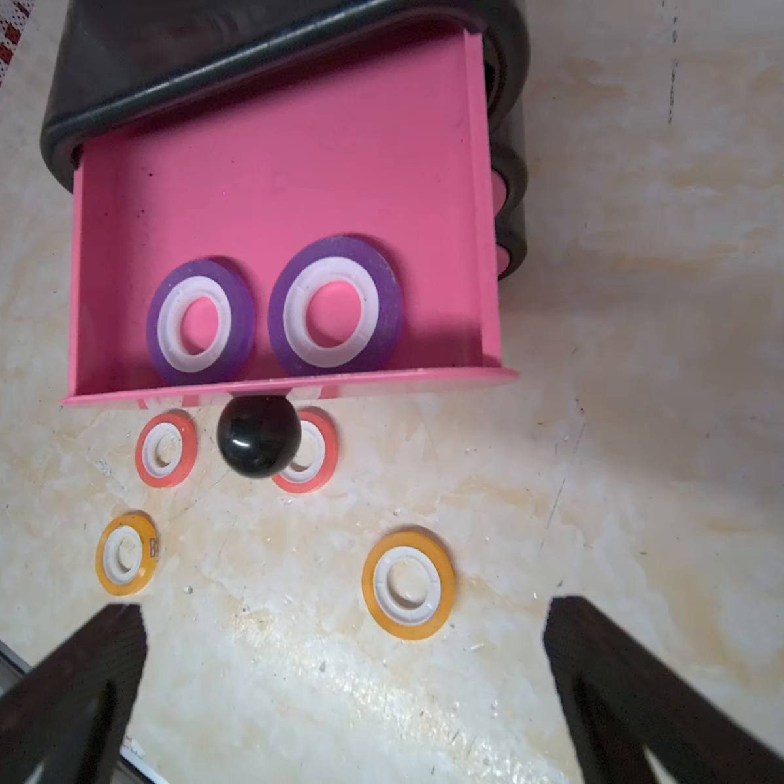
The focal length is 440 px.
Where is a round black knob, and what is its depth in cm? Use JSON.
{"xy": [259, 423], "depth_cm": 15.6}
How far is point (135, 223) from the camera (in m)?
0.21
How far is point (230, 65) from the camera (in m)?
0.14
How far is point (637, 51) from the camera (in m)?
0.29
